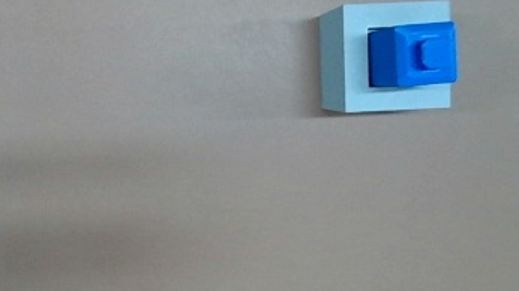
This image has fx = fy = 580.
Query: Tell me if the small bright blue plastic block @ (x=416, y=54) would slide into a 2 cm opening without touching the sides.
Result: Nope.
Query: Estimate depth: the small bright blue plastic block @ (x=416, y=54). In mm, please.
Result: 426 mm.
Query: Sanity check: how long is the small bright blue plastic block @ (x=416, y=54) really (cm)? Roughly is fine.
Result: 7 cm.
